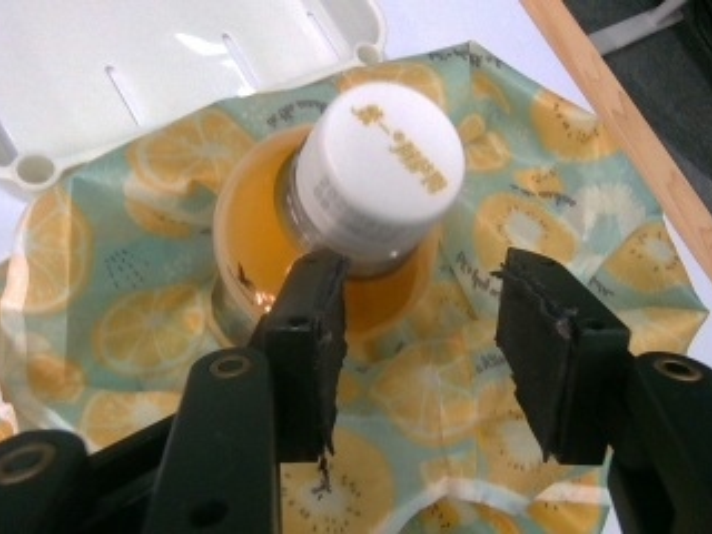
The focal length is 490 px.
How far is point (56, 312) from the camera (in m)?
0.171
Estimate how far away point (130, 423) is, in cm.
16.4
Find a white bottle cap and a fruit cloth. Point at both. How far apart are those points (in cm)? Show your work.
White bottle cap: pixel (381, 161), depth ≈ 8.3 cm
Fruit cloth: pixel (76, 334), depth ≈ 18.1 cm
Gap in the image plane ≈ 12.2 cm
Depth gap = 18.1 − 8.3 = 9.8 cm
Total distance = √(gap in the image plane² + depth gap²) = √(12.2² + 9.8²) = 15.6 cm
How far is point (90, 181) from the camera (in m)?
0.158
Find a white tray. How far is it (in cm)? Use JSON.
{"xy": [43, 78], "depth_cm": 22.9}
